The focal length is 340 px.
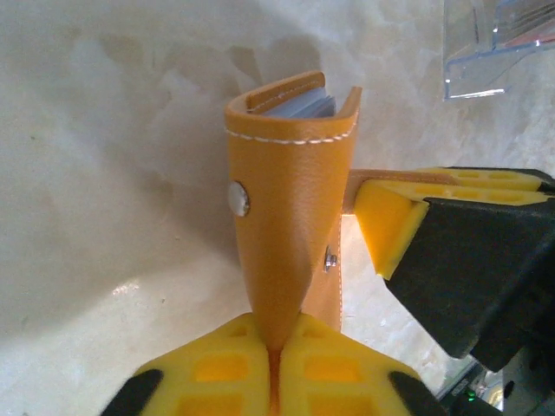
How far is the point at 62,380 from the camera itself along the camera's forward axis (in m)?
0.10

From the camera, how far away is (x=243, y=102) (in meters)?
0.08

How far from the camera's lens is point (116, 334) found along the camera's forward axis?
103mm

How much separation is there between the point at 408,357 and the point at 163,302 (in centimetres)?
24.0

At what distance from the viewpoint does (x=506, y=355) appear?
0.11 meters

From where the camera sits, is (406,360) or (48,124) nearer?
(48,124)

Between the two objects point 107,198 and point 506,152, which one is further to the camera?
point 506,152

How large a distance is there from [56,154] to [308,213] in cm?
6.2

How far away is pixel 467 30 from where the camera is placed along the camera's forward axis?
7.05 inches

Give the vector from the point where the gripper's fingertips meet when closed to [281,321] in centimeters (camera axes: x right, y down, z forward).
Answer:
(0.1, -1.0, -2.0)

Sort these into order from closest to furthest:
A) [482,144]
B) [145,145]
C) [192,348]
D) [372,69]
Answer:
[192,348] → [145,145] → [372,69] → [482,144]

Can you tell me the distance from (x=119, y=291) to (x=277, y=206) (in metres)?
0.06

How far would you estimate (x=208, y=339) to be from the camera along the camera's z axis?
3.00 inches

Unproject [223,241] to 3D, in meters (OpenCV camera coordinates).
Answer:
(-0.017, 0.011, 0.120)

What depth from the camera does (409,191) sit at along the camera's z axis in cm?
11.8

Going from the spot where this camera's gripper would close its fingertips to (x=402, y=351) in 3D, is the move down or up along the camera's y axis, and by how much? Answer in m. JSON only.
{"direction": "down", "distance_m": 0.075}

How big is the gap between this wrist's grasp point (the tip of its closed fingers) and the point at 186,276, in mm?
38

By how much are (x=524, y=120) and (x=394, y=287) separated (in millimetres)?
278

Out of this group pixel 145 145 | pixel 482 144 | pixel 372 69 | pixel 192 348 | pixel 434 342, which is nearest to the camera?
pixel 192 348

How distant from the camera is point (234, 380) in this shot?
71 mm

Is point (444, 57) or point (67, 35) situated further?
point (444, 57)

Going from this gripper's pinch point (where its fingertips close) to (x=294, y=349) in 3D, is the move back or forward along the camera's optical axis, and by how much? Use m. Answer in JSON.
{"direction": "back", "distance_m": 0.022}

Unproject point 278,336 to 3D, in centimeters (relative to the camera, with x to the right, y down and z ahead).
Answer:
(0.2, 2.8, 7.5)

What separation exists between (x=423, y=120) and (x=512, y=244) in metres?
0.11

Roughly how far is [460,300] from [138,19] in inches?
4.83

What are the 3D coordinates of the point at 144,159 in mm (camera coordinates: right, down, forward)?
(-35, -14, 94)

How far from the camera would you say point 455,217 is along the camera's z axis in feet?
0.33
